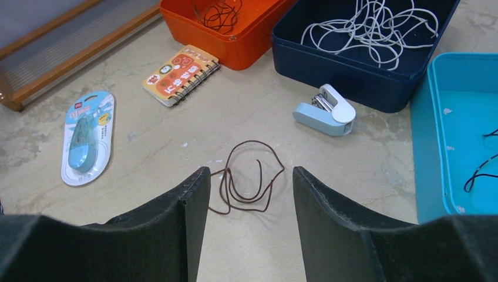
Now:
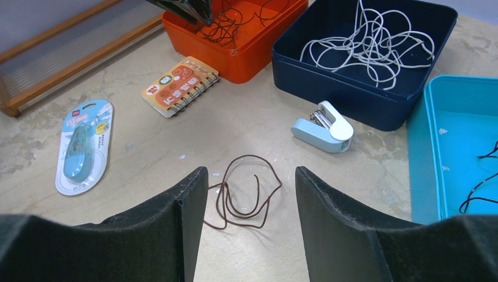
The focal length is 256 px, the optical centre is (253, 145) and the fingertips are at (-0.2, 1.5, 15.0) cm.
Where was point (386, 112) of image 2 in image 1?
[388, 93]
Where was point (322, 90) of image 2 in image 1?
[323, 73]
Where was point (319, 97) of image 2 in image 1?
[320, 80]
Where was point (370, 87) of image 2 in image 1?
[373, 67]
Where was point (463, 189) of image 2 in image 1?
[468, 168]
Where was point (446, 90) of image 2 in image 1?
[451, 68]
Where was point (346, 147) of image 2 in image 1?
[348, 130]
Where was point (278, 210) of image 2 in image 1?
[281, 194]
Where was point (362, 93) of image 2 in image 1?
[364, 75]
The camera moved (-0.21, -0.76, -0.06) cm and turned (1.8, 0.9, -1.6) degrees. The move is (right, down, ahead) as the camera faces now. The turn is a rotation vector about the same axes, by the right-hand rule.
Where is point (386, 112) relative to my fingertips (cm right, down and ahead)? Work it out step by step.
Match in image 1: (388, 93)
Lens distortion: small
Without the rotation = (388, 93) rotated by (-1.8, -0.9, 1.6) degrees = (383, 105)
Shift in y = 105 - 112 = -7 px, too small to triangulate
Estimated depth ≈ 28.4 cm
Right of the camera = (x - centre x) · depth / focal length = (386 - 253) · 28.4 / 256 = 14.8 cm
Down from the camera = (y - centre y) · depth / focal length = (112 - 145) · 28.4 / 256 = -3.7 cm
Offset = (right, down, depth) - fingertips = (14.8, -3.7, 28.4) - (-0.2, 1.5, 15.0) = (15.0, -5.2, 13.4) cm
Is that point where the fingertips would close? no
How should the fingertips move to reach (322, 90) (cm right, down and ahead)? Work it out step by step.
Match in image 1: (323, 73)
Lens distortion: small
Without the rotation = (323, 73) rotated by (-1.8, -0.9, 1.6) degrees = (320, 84)
Shift in y = 84 - 90 = -6 px, too small to triangulate
Estimated depth ≈ 31.9 cm
Right of the camera = (x - centre x) · depth / focal length = (322 - 253) · 31.9 / 256 = 8.6 cm
Down from the camera = (y - centre y) · depth / focal length = (90 - 145) · 31.9 / 256 = -6.9 cm
Offset = (right, down, depth) - fingertips = (8.6, -6.9, 31.9) - (-0.2, 1.5, 15.0) = (8.8, -8.4, 16.9) cm
Is that point where the fingertips would close? no
